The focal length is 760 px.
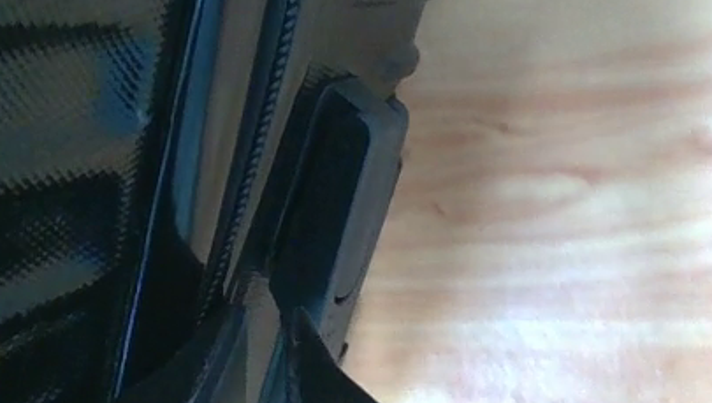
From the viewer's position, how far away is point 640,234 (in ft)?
0.68

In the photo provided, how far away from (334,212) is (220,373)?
0.05 meters

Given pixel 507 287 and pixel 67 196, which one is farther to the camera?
pixel 507 287

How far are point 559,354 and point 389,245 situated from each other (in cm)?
6.0

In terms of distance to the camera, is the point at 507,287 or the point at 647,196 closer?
the point at 647,196

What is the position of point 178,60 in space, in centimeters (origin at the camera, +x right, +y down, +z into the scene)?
(-2.7, -2.1, 11.3)

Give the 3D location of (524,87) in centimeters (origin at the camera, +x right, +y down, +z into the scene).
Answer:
(4.6, -3.1, 21.4)

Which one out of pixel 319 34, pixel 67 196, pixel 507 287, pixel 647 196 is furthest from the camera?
pixel 507 287

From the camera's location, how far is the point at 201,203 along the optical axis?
127mm

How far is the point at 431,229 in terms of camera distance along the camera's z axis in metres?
0.23

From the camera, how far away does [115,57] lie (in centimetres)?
10.3

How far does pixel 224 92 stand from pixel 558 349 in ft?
0.47

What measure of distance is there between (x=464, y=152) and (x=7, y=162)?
0.15 metres

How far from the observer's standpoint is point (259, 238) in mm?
150

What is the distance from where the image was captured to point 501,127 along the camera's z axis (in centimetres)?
21.9

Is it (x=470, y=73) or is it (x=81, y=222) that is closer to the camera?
(x=81, y=222)

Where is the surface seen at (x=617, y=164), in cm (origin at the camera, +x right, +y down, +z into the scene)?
(6.9, -1.0, 20.7)

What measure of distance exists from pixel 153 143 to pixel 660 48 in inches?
5.44

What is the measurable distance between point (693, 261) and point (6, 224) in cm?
17.3

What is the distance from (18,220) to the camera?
0.314ft

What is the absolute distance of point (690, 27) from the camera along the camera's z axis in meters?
0.19

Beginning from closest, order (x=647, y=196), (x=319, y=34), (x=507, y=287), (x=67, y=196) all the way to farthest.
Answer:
(x=67, y=196)
(x=319, y=34)
(x=647, y=196)
(x=507, y=287)

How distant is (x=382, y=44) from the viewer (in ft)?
0.59
